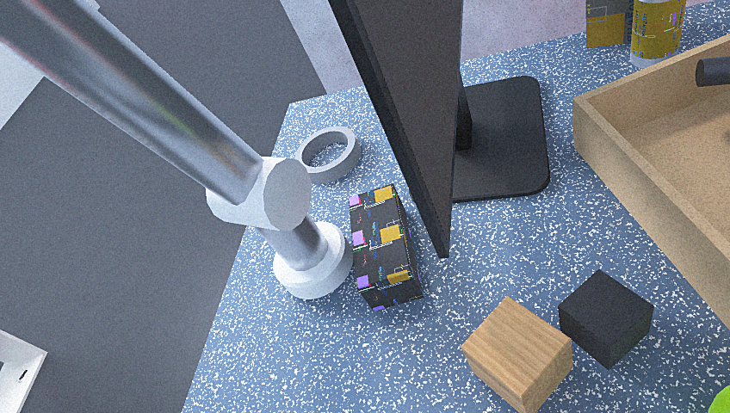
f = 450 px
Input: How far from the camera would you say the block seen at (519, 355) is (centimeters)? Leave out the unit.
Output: 35.7
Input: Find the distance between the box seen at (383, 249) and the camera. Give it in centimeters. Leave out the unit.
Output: 48.3
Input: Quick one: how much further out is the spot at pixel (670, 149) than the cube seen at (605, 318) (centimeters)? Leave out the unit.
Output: 13.2
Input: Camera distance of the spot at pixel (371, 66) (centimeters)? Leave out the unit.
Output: 22.8
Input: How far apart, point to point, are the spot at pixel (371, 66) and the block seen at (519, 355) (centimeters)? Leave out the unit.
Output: 25.7
